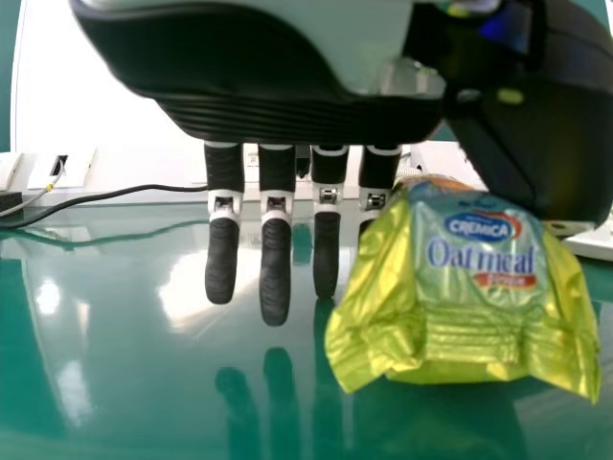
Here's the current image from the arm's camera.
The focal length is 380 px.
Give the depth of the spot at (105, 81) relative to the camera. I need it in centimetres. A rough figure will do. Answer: Close to 55 centimetres.
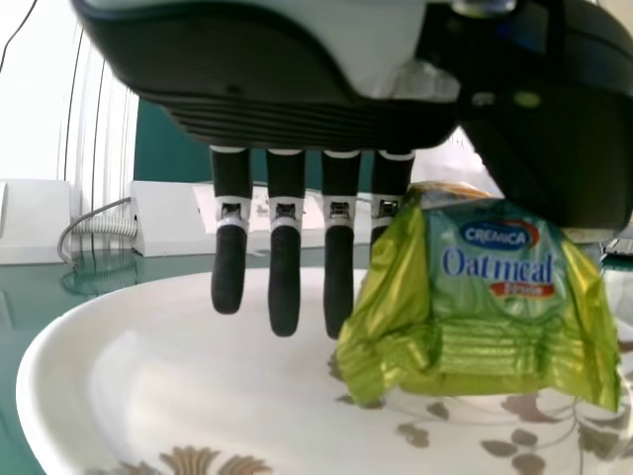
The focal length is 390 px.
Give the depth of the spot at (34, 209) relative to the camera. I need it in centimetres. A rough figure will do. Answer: Close to 35 centimetres.
